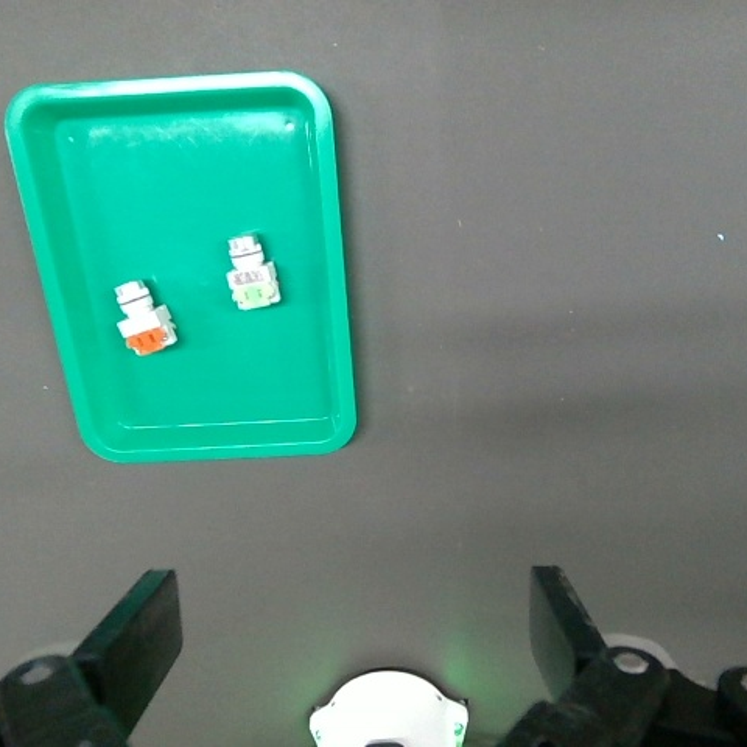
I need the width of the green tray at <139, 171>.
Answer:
26.3 cm.
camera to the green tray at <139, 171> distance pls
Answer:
51.7 cm.
